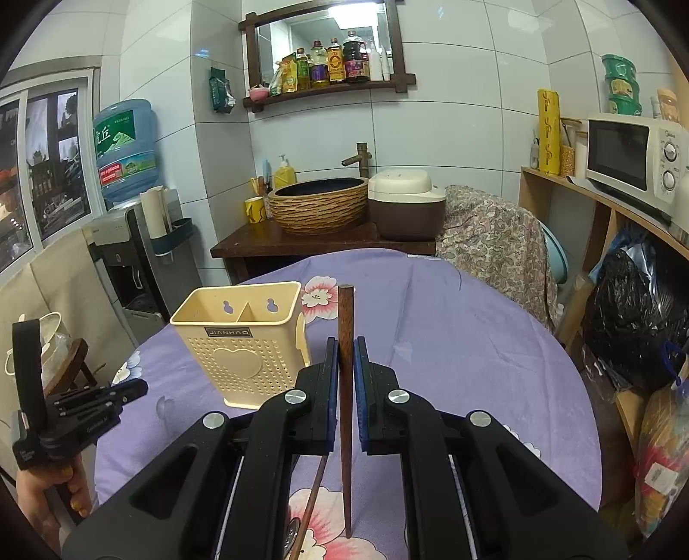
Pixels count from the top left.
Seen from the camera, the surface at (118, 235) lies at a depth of 26 inches.
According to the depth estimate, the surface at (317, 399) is 3 inches from the camera.
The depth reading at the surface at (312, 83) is 35 inches.
